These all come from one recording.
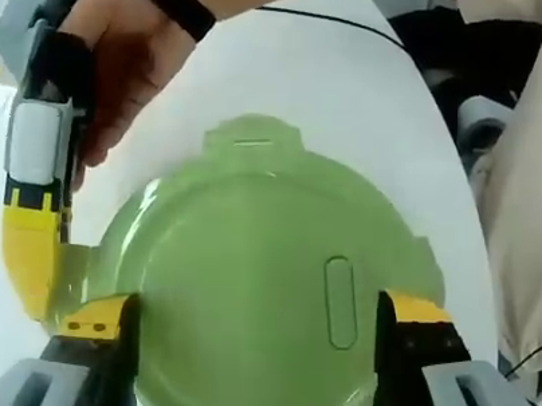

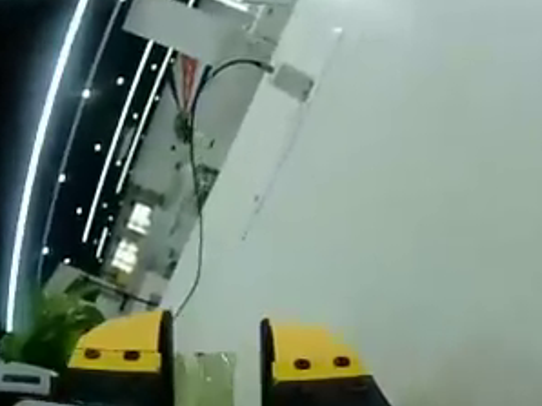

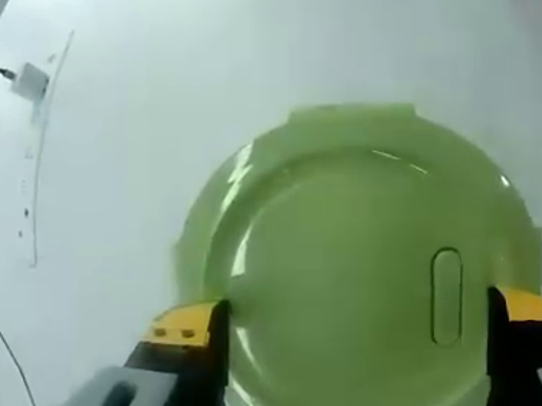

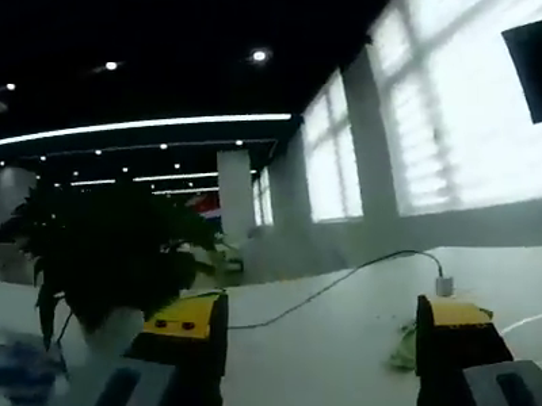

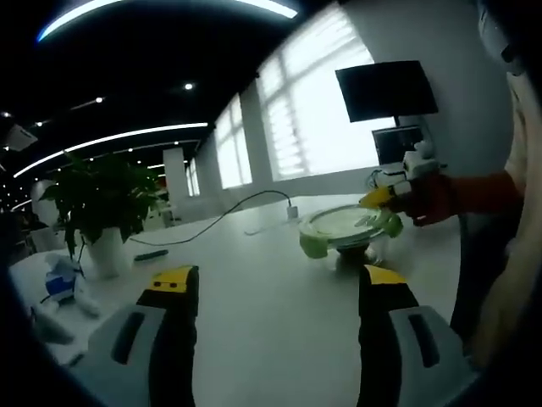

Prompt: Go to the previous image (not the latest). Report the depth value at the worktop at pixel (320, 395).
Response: ~11.9 in

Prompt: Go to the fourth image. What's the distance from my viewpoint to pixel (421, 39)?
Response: ~65.2 in

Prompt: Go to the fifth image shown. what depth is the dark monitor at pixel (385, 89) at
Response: ~31.1 in

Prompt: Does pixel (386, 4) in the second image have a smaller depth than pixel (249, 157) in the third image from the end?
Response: no

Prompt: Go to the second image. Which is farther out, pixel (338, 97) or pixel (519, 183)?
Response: pixel (338, 97)

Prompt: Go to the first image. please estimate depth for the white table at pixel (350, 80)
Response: ~10.8 in

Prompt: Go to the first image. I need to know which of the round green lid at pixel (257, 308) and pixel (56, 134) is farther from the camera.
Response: the round green lid at pixel (257, 308)

